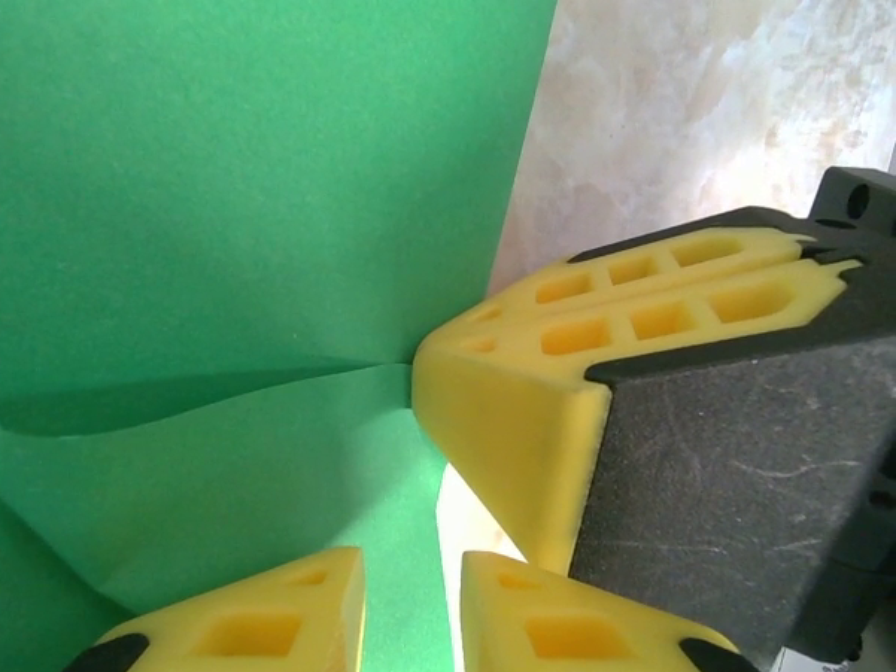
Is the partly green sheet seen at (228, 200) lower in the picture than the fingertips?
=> no
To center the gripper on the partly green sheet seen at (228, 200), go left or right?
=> left
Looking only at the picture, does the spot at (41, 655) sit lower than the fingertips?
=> yes
